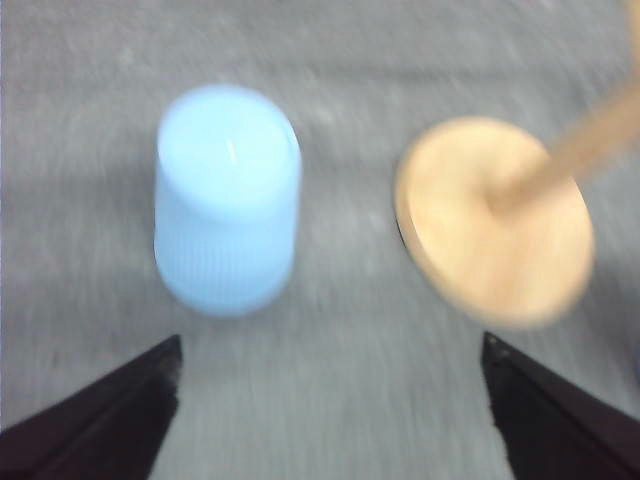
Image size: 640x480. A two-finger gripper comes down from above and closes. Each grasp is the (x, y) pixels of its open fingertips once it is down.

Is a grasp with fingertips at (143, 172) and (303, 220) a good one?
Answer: Yes

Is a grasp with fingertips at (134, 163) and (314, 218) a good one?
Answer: Yes

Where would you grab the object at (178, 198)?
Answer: [[132, 189], [313, 203]]

